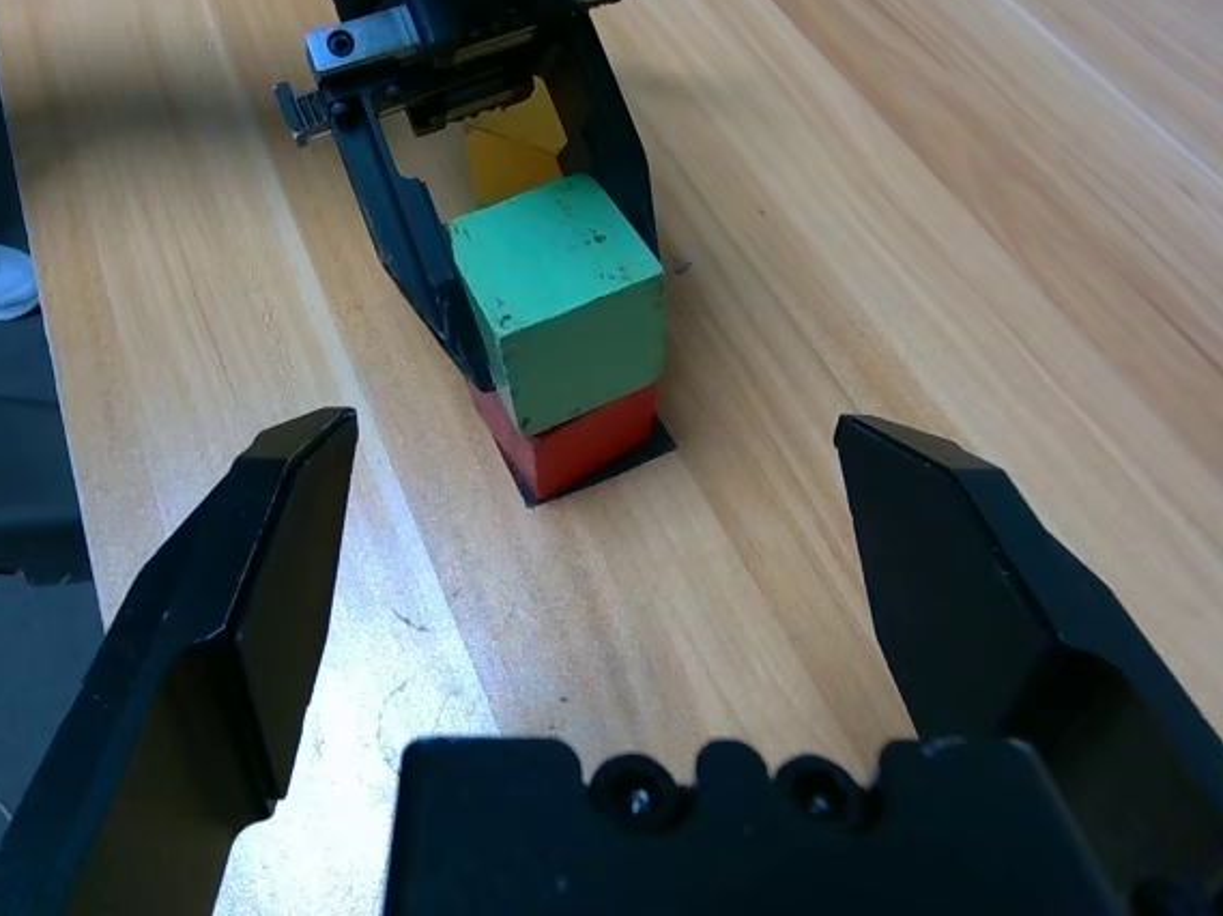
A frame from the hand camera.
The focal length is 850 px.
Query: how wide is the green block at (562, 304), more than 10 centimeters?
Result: no
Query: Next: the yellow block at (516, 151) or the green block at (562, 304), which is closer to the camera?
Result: the green block
